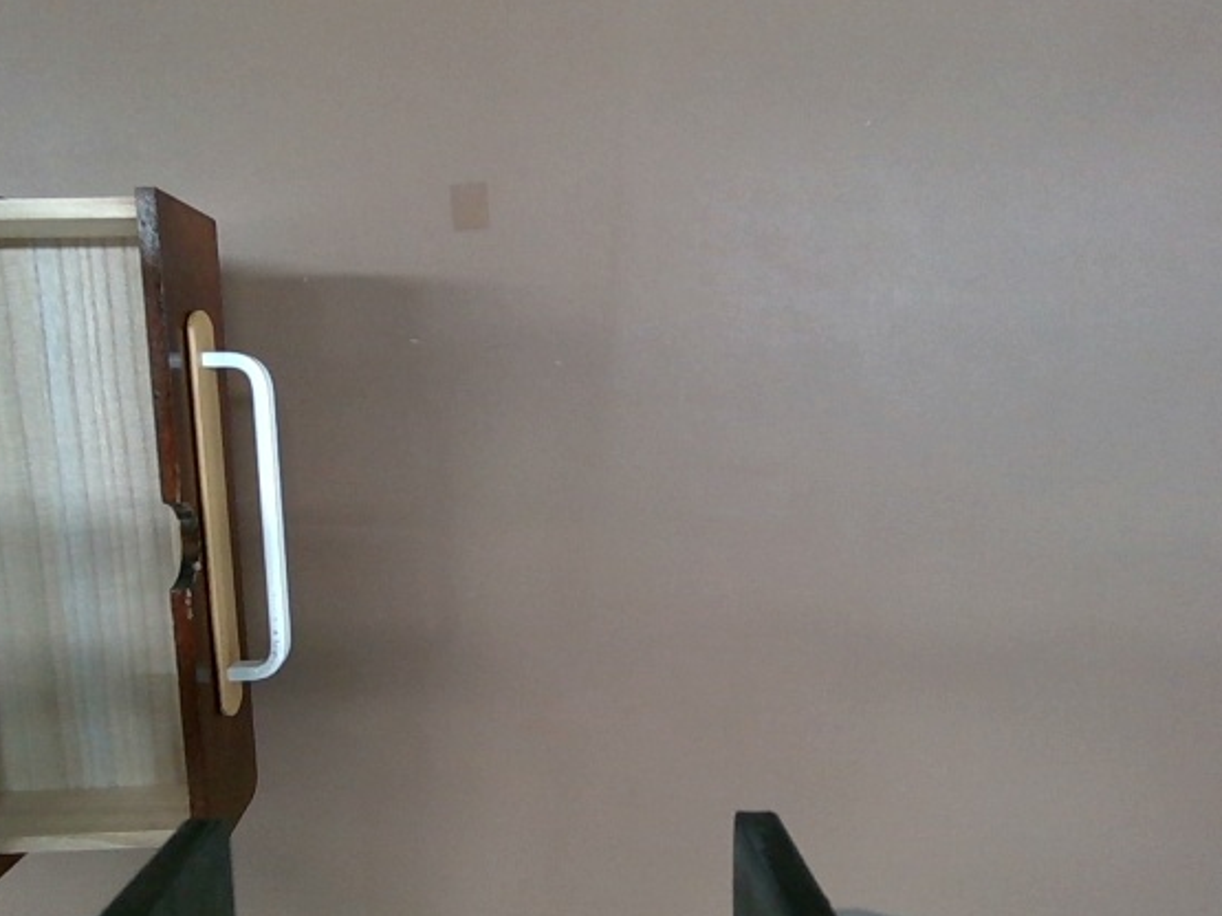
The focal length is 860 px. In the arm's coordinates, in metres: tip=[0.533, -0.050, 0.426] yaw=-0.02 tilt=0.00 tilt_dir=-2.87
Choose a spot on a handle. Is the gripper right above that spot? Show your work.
Handle: at (269, 516)
Going straight down, the gripper lands at: (519, 488)
Gap right in the picture: about -0.124 m
Gap up in the picture: about 0.008 m (as if seen from straight overhead; perspective puts the point's pixel below the landing spot)
Picture right, in the arm's axes = (cos(yaw), sin(yaw)) = (cos(-0.02), sin(-0.02)) = (1.000, -0.020)
Picture up, in the arm's axes = (-sin(yaw), cos(yaw)) = (0.020, 1.000)
Move = gap right * picture right + gap up * picture up = -0.124 * (1.000, -0.020) + 0.008 * (0.020, 1.000) = (-0.124, 0.010) m
New position = tip + move = (0.533, -0.050) + (-0.124, 0.010) = (0.409, -0.040) m
Distance to move = sqrt((-0.124)^2 + 0.010^2) = 0.124 m
Lined up (within 0.02 m)? 0.124 >= 0.02, so no
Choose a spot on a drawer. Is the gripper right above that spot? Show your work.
Drawer: at (49, 547)
Going straight down, the gripper lands at: (519, 488)
Gap right in the picture: about -0.242 m
Gap up in the picture: about -0.009 m
Picture right, in the arm's axes = (cos(yaw), sin(yaw)) = (cos(-0.02), sin(-0.02)) = (1.000, -0.020)
Picture up, in the arm's axes = (-sin(yaw), cos(yaw)) = (0.020, 1.000)
Move = gap right * picture right + gap up * picture up = -0.242 * (1.000, -0.020) + (-0.009) * (0.020, 1.000) = (-0.242, -0.004) m
New position = tip + move = (0.533, -0.050) + (-0.242, -0.004) = (0.291, -0.054) m
Distance to move = sqrt((-0.242)^2 + (-0.004)^2) = 0.242 m
Lined up (within 0.02 m)? 0.242 >= 0.02, so no
